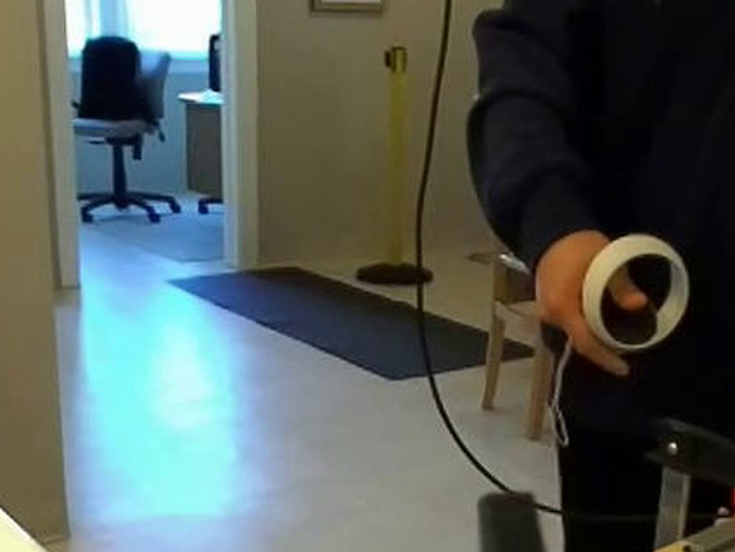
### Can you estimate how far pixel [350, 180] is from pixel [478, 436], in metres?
2.287

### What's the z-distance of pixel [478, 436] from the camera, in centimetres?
369.4

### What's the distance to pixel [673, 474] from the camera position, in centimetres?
77.5

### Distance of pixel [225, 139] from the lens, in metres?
5.627

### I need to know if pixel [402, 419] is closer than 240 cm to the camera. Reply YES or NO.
NO

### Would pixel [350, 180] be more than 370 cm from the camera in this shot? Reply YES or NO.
YES

